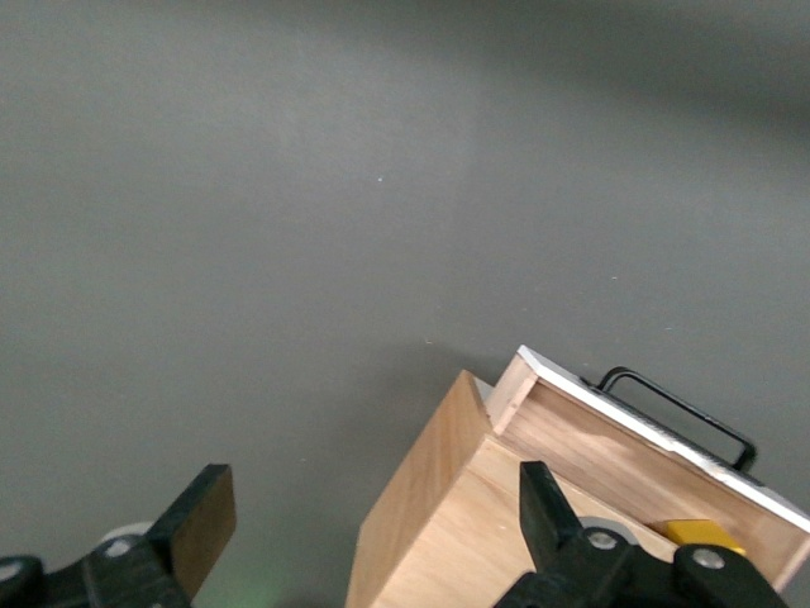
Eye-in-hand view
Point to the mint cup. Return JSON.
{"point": null}

